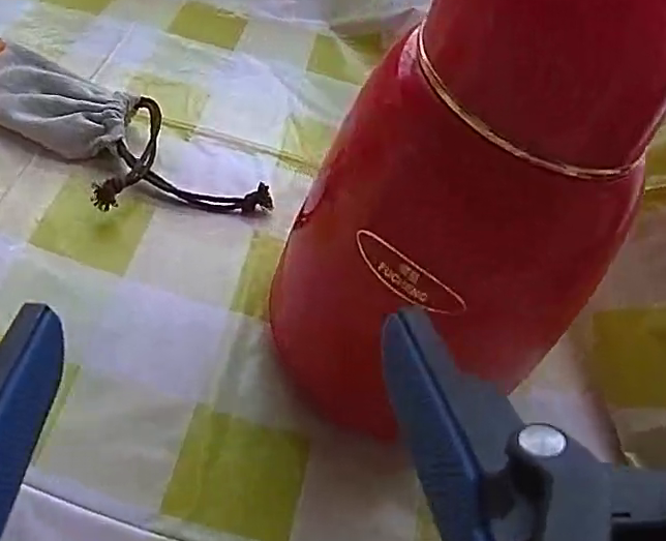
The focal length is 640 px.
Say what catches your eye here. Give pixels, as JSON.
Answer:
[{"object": "gold band", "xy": [502, 143]}]

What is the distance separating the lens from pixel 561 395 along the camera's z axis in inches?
13.37

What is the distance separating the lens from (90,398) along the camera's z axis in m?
0.273

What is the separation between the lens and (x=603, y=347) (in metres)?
0.341

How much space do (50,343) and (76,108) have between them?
285 millimetres

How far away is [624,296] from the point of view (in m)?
0.337

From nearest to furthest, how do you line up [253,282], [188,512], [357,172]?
[357,172], [188,512], [253,282]

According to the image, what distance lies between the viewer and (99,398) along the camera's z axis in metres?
0.275

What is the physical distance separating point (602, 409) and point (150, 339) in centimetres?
24.9

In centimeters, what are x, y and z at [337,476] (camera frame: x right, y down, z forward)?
(0.5, 9.5, 28.5)

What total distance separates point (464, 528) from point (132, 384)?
0.764ft

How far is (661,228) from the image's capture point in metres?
0.328

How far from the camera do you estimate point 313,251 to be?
25.6 cm

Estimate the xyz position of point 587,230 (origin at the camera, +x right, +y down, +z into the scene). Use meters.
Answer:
(0.086, -0.010, 0.204)

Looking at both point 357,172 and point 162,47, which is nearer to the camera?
point 357,172

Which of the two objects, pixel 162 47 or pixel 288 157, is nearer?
pixel 288 157

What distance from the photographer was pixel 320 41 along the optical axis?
0.486 metres

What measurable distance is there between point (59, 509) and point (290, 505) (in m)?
0.099
